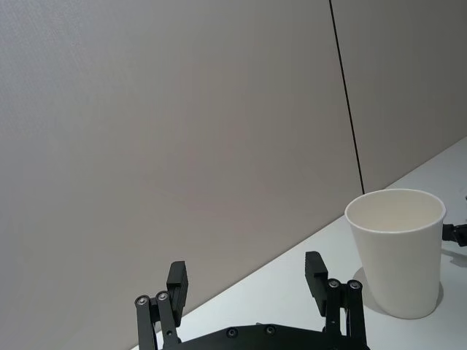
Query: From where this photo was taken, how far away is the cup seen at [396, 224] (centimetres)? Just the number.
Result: 30.5
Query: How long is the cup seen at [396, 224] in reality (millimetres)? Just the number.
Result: 126
